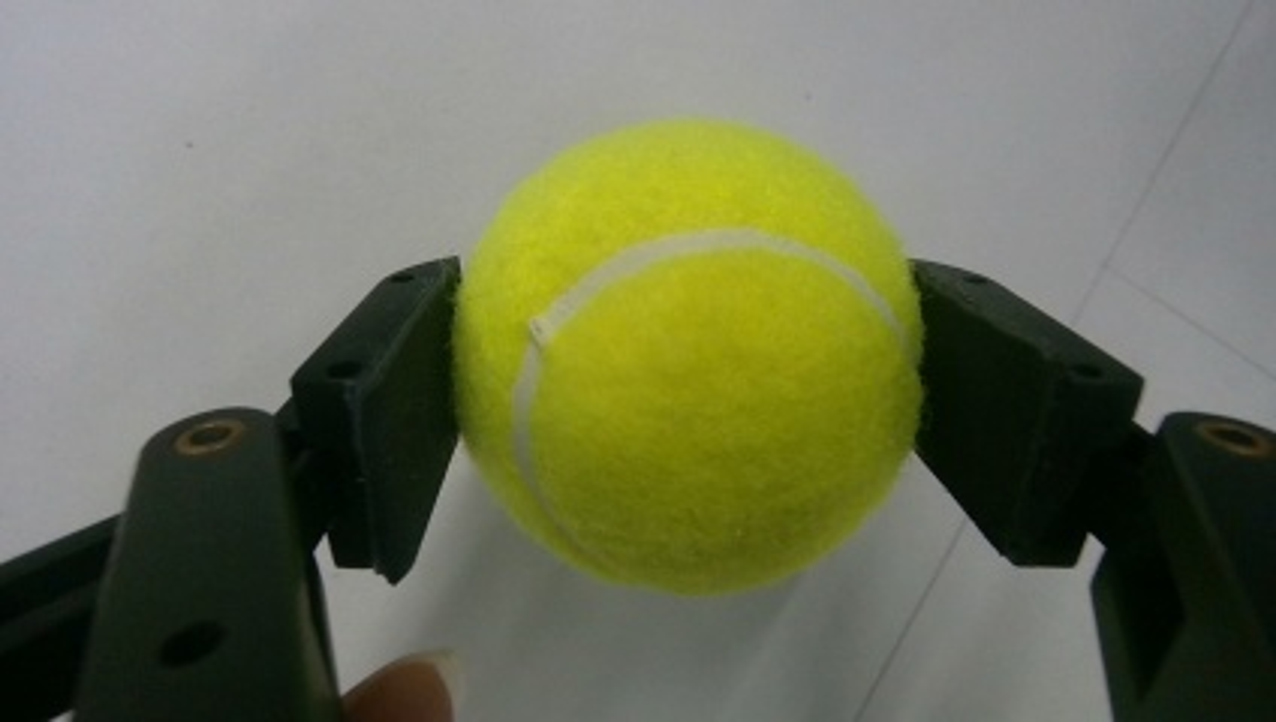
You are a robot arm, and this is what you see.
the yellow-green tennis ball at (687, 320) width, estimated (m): 0.066
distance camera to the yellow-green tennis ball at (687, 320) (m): 0.079
